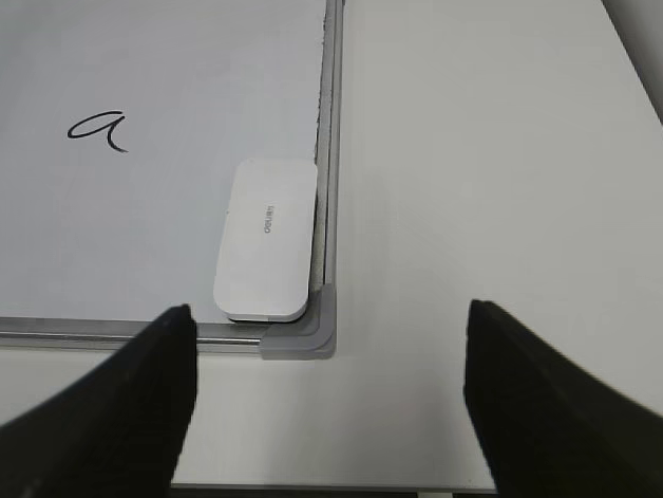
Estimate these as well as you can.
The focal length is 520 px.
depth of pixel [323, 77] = 0.477m
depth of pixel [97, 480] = 0.074m
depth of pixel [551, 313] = 0.344m
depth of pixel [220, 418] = 0.312m
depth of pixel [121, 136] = 0.438m
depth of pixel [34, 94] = 0.470m
